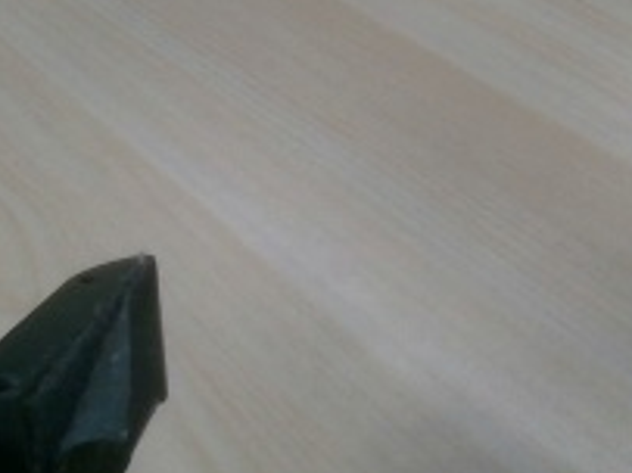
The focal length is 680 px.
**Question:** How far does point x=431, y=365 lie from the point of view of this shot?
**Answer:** Looks like 14.8cm.

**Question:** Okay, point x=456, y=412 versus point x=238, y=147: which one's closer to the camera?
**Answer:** Looks like point x=456, y=412.

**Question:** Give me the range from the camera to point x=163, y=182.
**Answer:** Roughly 18.6cm from the viewpoint.

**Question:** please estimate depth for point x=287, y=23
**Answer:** Roughly 21.3cm from the viewpoint.

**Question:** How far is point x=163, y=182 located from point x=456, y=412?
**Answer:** The distance is about 9.8cm.

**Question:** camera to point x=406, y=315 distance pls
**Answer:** 15.5cm or so.

